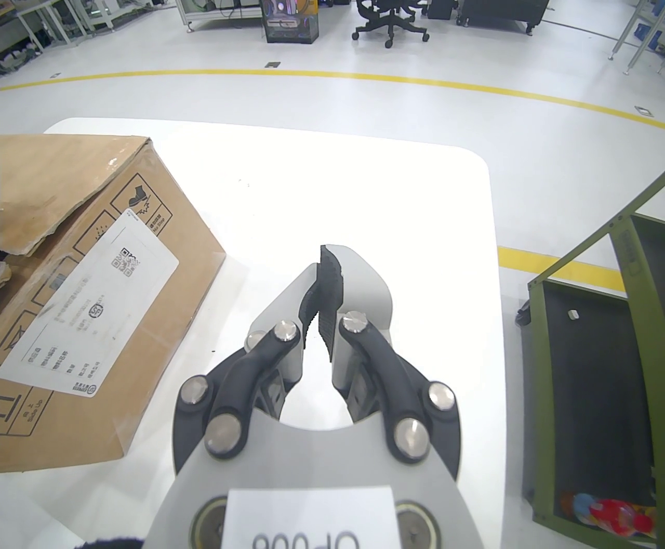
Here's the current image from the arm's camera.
Looking at this photo, what's the depth of the spot at (123, 107)? Give it in feet. No need to be exact. Return JSON.
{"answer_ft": 6}
From the camera, how far is the spot at (504, 82)? Give it in feet. No need to be exact. Return JSON.
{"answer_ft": 6}
Between the spot at (123, 107) and the spot at (504, 82), how far is it? Give it in feet. No need to be exact. Return JSON.
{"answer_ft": 10}
From the camera's viewpoint, is the spot at (154, 268) closer in than the spot at (265, 90)? Return JSON.
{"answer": true}
Say the depth of the spot at (162, 41). Give it in feet. No need to be exact. Return JSON.
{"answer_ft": 9}
how far away is the spot at (265, 90) from the spot at (66, 231)
Give it in feet. No need to be exact. Return JSON.
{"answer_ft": 7}
I need to know which of the spot at (66, 231) and the spot at (408, 511) is farther from the camera. Return JSON.
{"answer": "spot at (66, 231)"}
